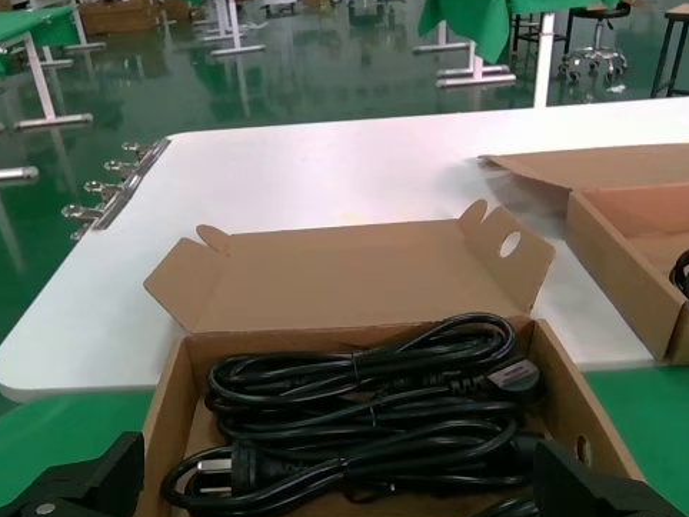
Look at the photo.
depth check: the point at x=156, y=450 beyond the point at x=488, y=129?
no
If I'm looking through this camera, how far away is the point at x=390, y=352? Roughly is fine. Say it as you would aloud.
fourteen inches
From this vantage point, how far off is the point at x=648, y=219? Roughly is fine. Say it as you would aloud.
twenty-one inches
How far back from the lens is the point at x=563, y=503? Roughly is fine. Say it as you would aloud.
five inches
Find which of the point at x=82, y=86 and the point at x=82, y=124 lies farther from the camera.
the point at x=82, y=86
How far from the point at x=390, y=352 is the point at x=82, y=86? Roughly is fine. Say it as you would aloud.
two hundred fourteen inches
